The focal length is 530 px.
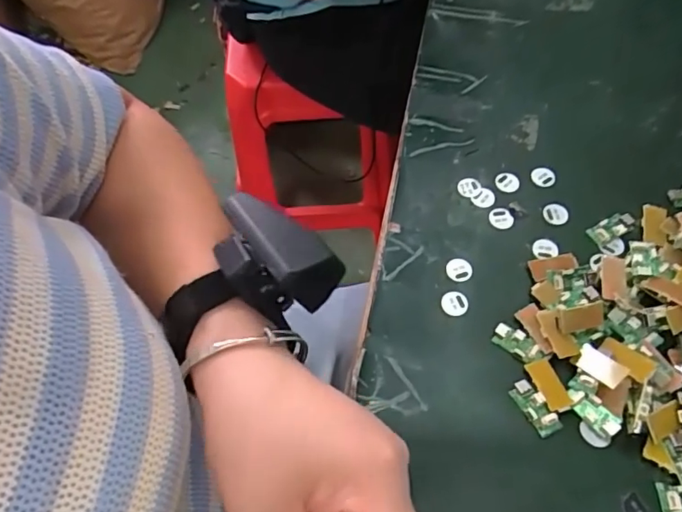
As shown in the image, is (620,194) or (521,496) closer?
(521,496)

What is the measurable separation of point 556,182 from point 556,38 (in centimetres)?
16.6

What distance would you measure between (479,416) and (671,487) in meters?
0.102

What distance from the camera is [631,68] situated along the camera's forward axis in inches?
18.25

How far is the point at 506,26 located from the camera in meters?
0.487

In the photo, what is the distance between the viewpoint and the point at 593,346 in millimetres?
321

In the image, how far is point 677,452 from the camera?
28.7cm

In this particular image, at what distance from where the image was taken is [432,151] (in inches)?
15.96

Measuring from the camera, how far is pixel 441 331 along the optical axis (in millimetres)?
332

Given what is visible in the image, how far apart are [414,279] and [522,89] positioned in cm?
20.4

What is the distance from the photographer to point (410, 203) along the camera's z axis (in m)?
0.380

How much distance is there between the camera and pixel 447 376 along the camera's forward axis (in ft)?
1.036

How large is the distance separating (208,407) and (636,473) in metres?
0.231

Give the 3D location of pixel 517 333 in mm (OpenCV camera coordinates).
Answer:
(109, 48, 329)

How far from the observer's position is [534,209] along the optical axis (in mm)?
380

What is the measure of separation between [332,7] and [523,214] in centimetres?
46.7

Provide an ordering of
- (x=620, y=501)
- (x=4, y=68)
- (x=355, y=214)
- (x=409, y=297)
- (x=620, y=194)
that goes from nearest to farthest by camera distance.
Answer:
(x=4, y=68)
(x=620, y=501)
(x=409, y=297)
(x=620, y=194)
(x=355, y=214)

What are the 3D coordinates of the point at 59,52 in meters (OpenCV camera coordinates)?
(-0.153, -0.111, 0.288)

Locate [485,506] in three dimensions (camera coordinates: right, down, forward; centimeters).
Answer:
(7.7, 13.3, 28.0)

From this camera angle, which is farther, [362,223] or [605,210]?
[362,223]

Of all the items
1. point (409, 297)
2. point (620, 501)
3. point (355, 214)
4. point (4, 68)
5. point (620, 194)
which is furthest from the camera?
point (355, 214)

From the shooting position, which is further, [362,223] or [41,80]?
[362,223]

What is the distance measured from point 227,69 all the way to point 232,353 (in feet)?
2.432
